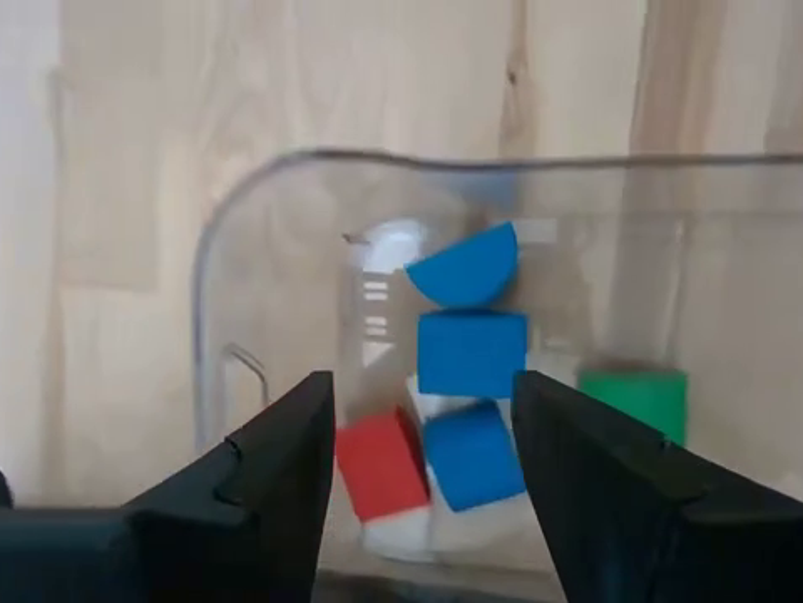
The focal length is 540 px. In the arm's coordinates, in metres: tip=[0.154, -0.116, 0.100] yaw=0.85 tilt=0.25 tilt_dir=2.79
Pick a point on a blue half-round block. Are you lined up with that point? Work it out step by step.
Blue half-round block: pixel (460, 277)
Where the gripper would land: (418, 334)
Gap right in the image ≈ 0.014 m
Gap up in the image ≈ 0.020 m
Image right, in the arm's axes = (cos(yaw), sin(yaw)) = (cos(0.85), sin(0.85)) = (0.660, 0.751)
Image up, in the arm's axes = (-sin(yaw), cos(yaw)) = (-0.751, 0.660)
Move = gap right · image right + gap up · image up = 0.014 · (0.660, 0.751) + 0.020 · (-0.751, 0.660) = (-0.006, 0.024) m
New position = tip + move = (0.154, -0.116) + (-0.006, 0.024) = (0.148, -0.092) m
Distance to move = √((-0.006)² + 0.024²) = 0.025 m
Lined up (within 0.02 m)? 0.025 ≥ 0.02, so no
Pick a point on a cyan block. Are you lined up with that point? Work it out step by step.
Cyan block: pixel (472, 342)
Where the gripper would land: (418, 334)
Gap right in the image ≈ 0.019 m
Gap up in the image ≈ -0.003 m
Image right, in the arm's axes = (cos(yaw), sin(yaw)) = (cos(0.85), sin(0.85)) = (0.660, 0.751)
Image up, in the arm's axes = (-sin(yaw), cos(yaw)) = (-0.751, 0.660)
Move = gap right · image right + gap up · image up = 0.019 · (0.660, 0.751) + (-0.003) · (-0.751, 0.660) = (0.015, 0.012) m
New position = tip + move = (0.154, -0.116) + (0.015, 0.012) = (0.169, -0.104) m
Distance to move = √(0.015² + 0.012²) = 0.019 m
Lined up (within 0.02 m)? 0.019 < 0.02, so yes
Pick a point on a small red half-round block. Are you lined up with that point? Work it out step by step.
Small red half-round block: pixel (380, 449)
Where the gripper would land: (418, 334)
Gap right in the image ≈ -0.013 m
Gap up in the image ≈ -0.044 m
Image right, in the arm's axes = (cos(yaw), sin(yaw)) = (cos(0.85), sin(0.85)) = (0.660, 0.751)
Image up, in the arm's axes = (-sin(yaw), cos(yaw)) = (-0.751, 0.660)
Move = gap right · image right + gap up · image up = -0.013 · (0.660, 0.751) + (-0.044) · (-0.751, 0.660) = (0.024, -0.039) m
New position = tip + move = (0.154, -0.116) + (0.024, -0.039) = (0.178, -0.155) m
Distance to move = √(0.024² + (-0.039)²) = 0.046 m
Lined up (within 0.02 m)? 0.046 ≥ 0.02, so no
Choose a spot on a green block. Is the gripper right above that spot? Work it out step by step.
Green block: pixel (648, 394)
Where the gripper would land: (418, 334)
Gap right in the image ≈ 0.082 m
Gap up in the image ≈ -0.022 m
Image right, in the arm's axes = (cos(yaw), sin(yaw)) = (cos(0.85), sin(0.85)) = (0.660, 0.751)
Image up, in the arm's axes = (-sin(yaw), cos(yaw)) = (-0.751, 0.660)
Move = gap right · image right + gap up · image up = 0.082 · (0.660, 0.751) + (-0.022) · (-0.751, 0.660) = (0.071, 0.047) m
New position = tip + move = (0.154, -0.116) + (0.071, 0.047) = (0.225, -0.069) m
Distance to move = √(0.071² + 0.047²) = 0.085 m
Lined up (within 0.02 m)? 0.085 ≥ 0.02, so no
